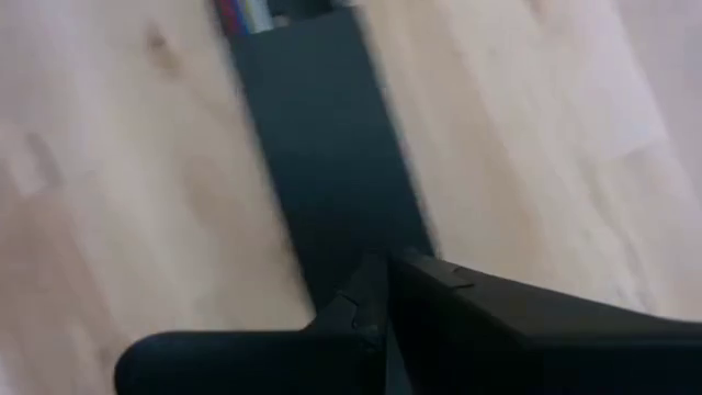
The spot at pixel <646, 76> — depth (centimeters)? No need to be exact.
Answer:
~19 centimeters.
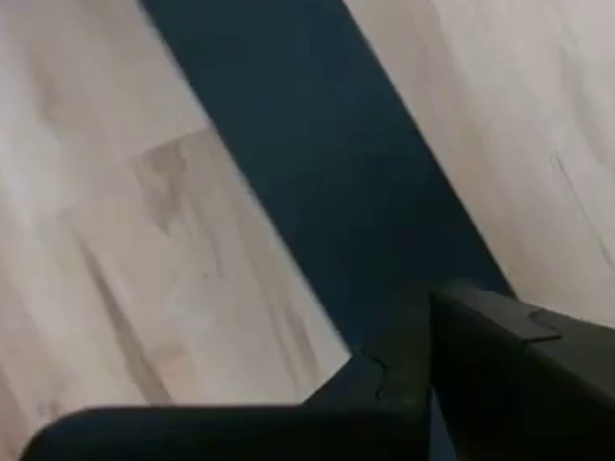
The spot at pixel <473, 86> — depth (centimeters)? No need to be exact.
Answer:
~19 centimeters.
